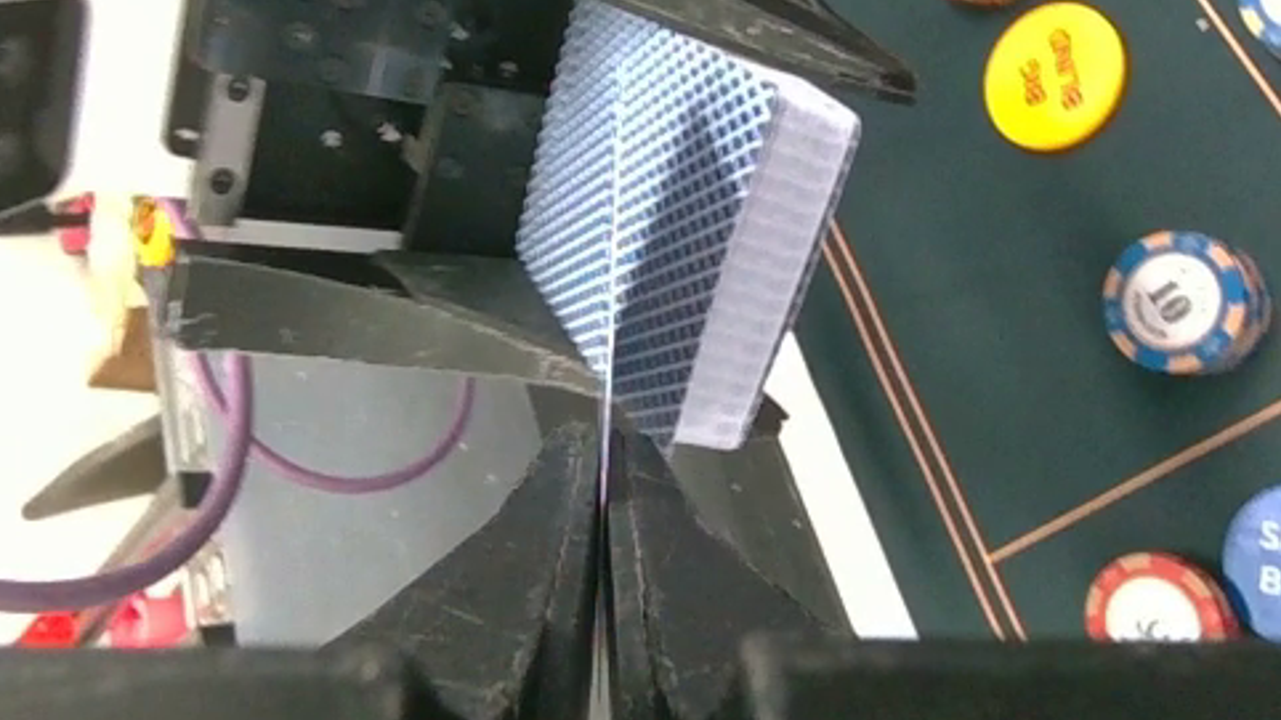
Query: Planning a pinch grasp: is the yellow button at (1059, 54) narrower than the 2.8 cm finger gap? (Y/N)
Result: N
